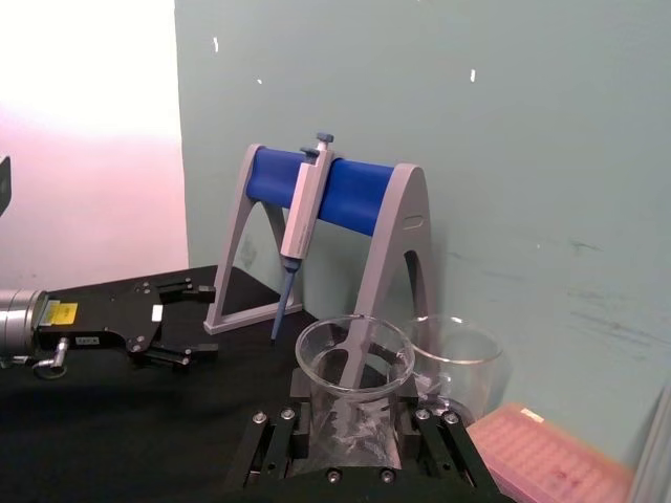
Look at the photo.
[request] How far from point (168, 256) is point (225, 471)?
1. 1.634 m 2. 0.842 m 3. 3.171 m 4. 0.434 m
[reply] 2
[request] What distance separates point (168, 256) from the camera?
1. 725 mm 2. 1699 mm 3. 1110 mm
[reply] 3
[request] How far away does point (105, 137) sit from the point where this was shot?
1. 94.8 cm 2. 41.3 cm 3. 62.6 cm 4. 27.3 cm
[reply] 1
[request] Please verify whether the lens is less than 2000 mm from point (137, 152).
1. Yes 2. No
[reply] 1
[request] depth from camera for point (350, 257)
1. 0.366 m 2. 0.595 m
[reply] 2
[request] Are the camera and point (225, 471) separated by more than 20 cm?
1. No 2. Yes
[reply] 2
